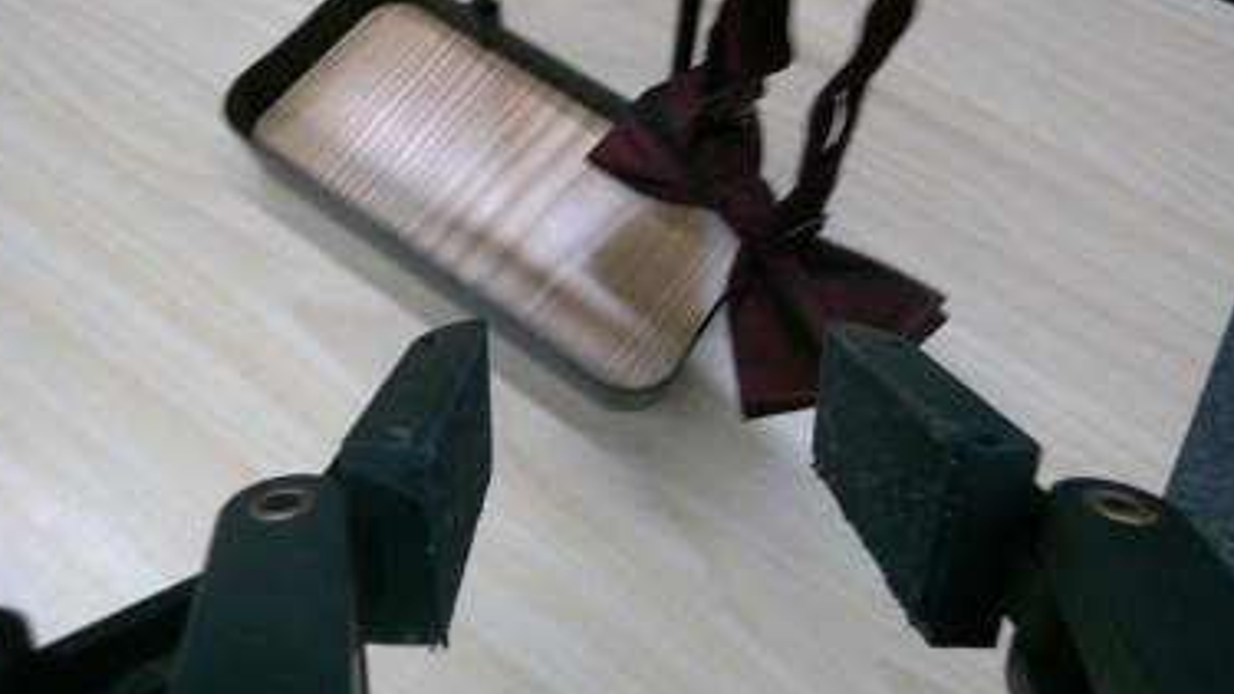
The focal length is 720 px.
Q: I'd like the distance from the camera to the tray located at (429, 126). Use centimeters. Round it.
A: Roughly 29 cm.
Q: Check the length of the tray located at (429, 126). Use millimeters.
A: Roughly 199 mm.
